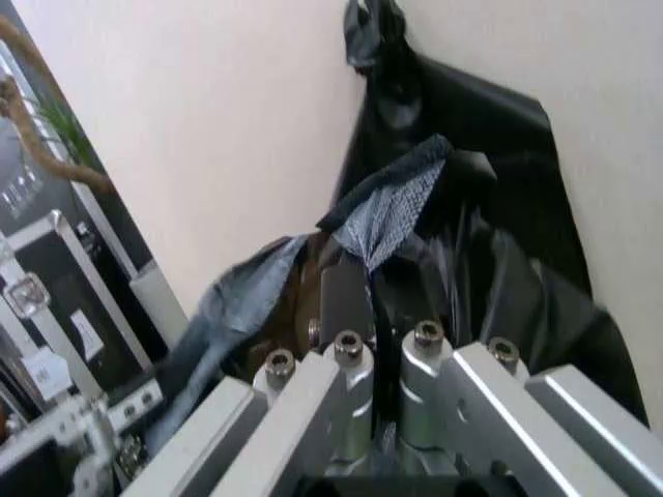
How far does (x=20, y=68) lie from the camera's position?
105.6 centimetres

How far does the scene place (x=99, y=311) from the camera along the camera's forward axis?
3.337 ft

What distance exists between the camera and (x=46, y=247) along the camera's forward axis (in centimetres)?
93.8

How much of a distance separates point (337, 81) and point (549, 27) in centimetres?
24.1

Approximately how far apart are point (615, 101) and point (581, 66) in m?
0.045

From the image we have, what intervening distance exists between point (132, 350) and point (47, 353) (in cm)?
21.6

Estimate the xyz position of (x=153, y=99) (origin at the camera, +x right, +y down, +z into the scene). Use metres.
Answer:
(-0.299, -0.193, 0.577)

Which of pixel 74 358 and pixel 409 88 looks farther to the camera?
pixel 74 358

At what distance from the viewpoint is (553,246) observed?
368mm

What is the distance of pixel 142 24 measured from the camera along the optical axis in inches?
20.91

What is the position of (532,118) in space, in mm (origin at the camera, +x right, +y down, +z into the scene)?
(207, -98, 335)

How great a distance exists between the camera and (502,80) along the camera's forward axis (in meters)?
0.377

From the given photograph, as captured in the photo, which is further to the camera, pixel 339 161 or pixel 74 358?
pixel 74 358

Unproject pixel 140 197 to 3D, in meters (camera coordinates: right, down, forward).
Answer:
(-0.381, -0.079, 0.683)

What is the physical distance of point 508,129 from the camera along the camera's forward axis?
1.145 ft

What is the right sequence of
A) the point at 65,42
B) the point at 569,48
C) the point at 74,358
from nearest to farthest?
the point at 569,48 < the point at 65,42 < the point at 74,358

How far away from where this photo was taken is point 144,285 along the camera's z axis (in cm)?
107.6

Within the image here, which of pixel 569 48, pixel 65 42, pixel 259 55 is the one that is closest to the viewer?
pixel 569 48

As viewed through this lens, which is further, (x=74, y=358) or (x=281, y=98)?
(x=74, y=358)

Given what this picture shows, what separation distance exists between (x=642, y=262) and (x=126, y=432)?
528 millimetres

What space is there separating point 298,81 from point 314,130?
0.181ft

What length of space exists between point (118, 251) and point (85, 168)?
0.303 meters

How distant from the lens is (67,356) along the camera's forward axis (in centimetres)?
94.0
